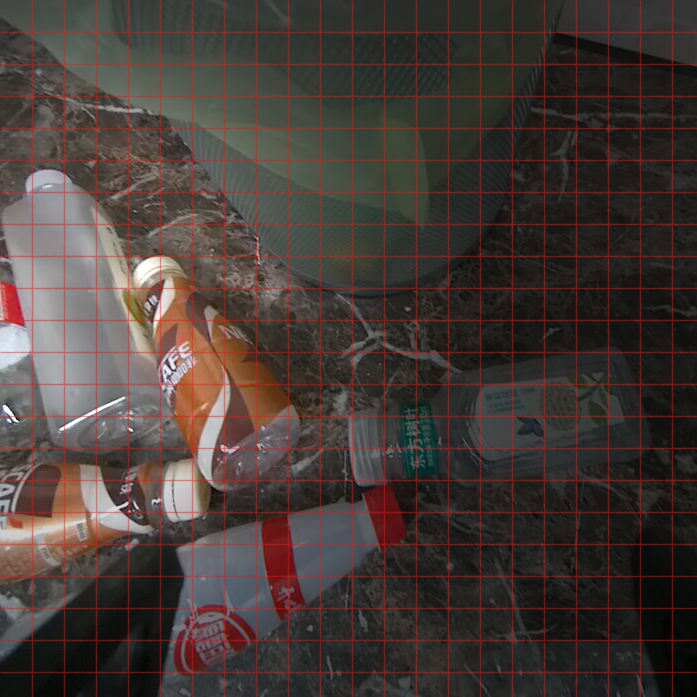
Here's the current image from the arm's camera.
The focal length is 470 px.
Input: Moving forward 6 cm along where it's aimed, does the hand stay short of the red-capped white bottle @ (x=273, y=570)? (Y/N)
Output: Y
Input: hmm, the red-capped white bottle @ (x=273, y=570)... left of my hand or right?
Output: Left
